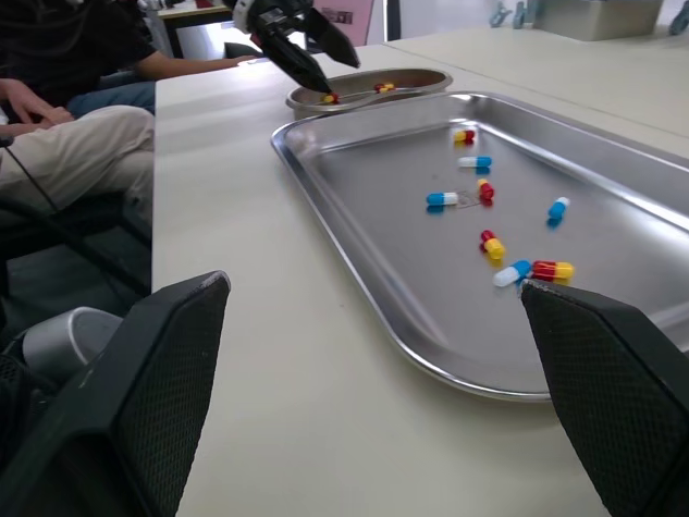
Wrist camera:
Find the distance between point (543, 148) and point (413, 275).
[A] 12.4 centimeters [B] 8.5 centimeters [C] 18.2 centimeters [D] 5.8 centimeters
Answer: C
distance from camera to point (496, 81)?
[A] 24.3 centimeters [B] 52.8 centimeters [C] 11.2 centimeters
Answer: B
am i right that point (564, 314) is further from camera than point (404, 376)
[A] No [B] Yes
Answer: A
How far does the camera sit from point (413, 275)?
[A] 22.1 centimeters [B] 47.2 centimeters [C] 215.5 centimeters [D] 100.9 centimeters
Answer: A
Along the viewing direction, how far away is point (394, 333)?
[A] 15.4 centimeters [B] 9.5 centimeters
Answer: A
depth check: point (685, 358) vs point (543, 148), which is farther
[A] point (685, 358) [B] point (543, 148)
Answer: B
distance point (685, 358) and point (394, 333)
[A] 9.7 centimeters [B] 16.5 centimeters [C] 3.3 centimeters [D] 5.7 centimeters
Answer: A
